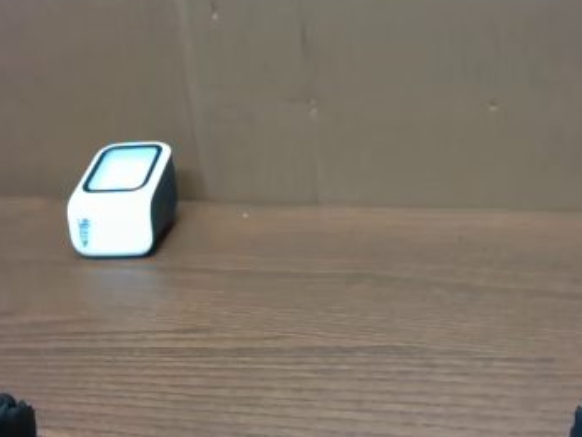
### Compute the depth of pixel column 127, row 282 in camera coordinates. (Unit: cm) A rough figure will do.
53 centimeters

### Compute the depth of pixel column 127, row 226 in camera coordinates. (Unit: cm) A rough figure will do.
56 centimeters

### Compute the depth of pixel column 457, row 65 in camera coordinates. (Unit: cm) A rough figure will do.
55 centimeters

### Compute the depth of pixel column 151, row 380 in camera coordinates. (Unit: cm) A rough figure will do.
39 centimeters

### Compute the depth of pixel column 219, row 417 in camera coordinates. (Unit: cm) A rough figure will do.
35 centimeters

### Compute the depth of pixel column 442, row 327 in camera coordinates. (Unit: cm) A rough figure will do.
41 centimeters

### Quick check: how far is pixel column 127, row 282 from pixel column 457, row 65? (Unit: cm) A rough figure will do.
39 centimeters

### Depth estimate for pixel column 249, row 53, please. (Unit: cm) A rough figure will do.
61 centimeters

